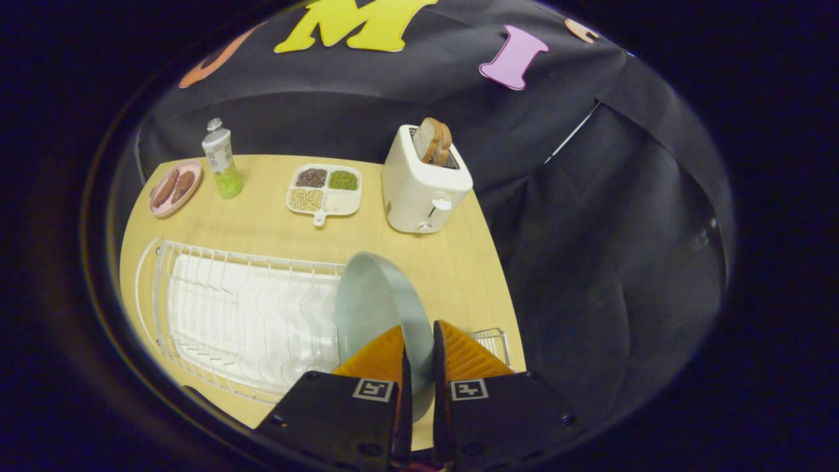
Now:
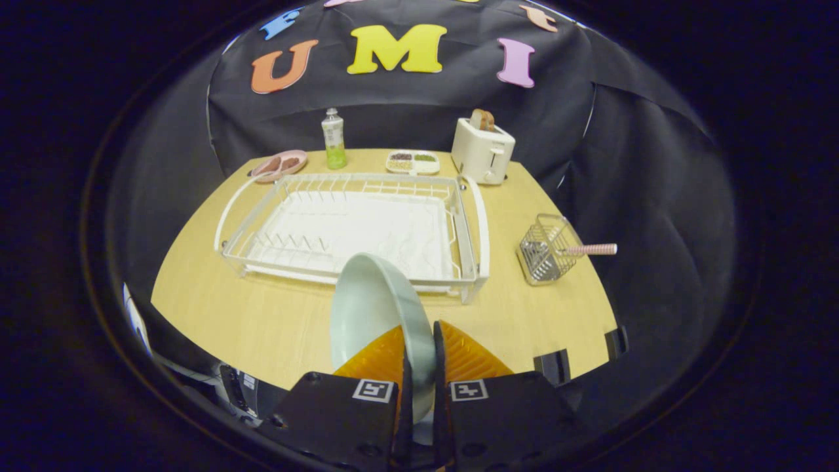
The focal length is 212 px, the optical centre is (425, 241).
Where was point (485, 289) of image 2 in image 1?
hidden
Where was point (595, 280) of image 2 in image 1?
[517, 355]
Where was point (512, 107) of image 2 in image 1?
[482, 106]
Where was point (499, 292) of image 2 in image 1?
hidden
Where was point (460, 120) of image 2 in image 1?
[402, 131]
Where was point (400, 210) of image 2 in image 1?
[300, 291]
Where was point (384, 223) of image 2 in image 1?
[285, 315]
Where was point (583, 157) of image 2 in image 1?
[547, 177]
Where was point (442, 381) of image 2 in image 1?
on the gripper
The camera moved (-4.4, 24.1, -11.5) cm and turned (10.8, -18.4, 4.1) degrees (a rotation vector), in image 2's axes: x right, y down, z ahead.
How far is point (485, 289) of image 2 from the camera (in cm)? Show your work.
Same point in image 1: hidden, so can't triangulate
Depth by eye ≈ 32.8 cm
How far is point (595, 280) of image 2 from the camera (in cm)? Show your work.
Same point in image 1: (517, 355)
Lens distortion: too large to triangulate
Depth by eye ≈ 34.9 cm
